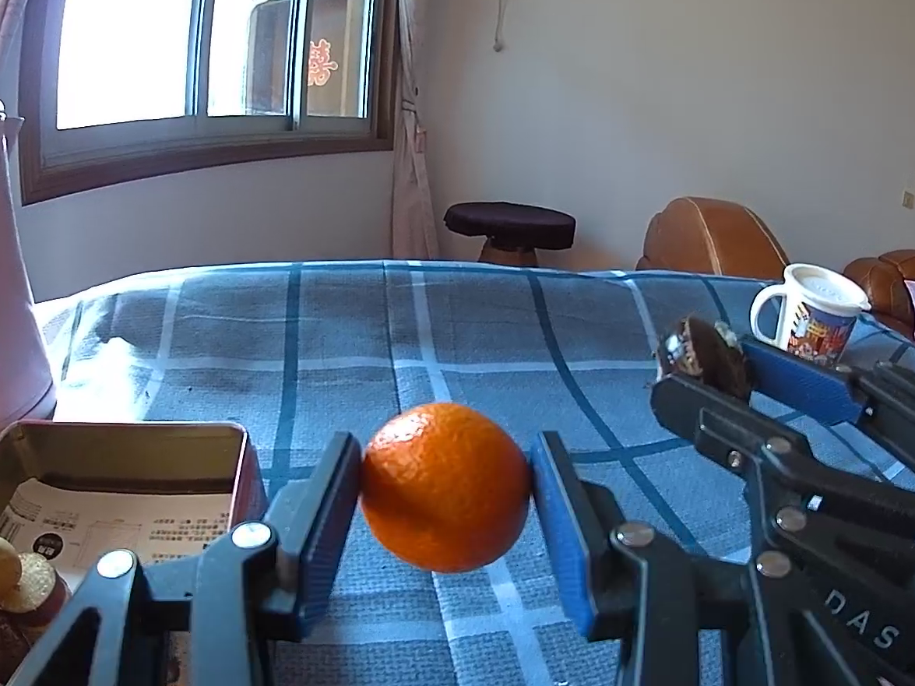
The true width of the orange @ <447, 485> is 4 centimetres.
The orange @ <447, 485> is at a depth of 10 centimetres.
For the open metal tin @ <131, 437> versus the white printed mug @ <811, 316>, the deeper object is the white printed mug.
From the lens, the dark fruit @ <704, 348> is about 14 centimetres away.
